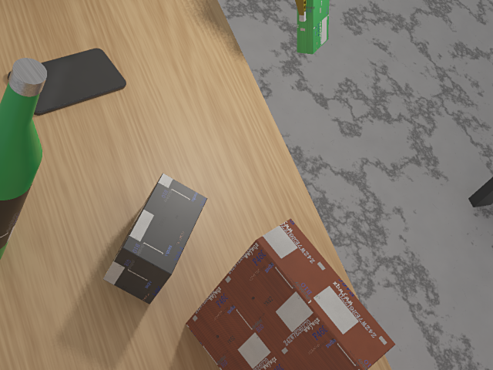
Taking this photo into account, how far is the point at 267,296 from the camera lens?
2.865ft

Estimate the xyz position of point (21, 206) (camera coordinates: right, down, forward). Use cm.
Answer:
(-23.4, 2.3, 85.8)

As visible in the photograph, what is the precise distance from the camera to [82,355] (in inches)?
36.25

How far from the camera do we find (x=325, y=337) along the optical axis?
0.835 metres

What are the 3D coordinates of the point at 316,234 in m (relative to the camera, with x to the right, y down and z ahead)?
(0.100, 0.071, 1.174)

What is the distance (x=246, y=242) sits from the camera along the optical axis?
1111 millimetres

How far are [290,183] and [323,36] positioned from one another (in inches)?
11.20

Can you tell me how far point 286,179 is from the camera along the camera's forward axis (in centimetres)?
121.0

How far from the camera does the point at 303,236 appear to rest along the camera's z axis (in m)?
0.883

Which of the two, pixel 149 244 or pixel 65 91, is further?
pixel 65 91

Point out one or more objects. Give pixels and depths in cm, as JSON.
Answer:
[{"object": "phone", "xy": [77, 80], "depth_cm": 113.5}]

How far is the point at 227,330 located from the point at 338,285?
0.509 ft

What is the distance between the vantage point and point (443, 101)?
8.874 feet

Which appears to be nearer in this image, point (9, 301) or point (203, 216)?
point (9, 301)

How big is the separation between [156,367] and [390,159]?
5.224 feet

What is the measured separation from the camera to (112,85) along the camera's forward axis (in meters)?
1.156

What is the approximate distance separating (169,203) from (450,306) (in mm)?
1389

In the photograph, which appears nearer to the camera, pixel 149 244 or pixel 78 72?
pixel 149 244
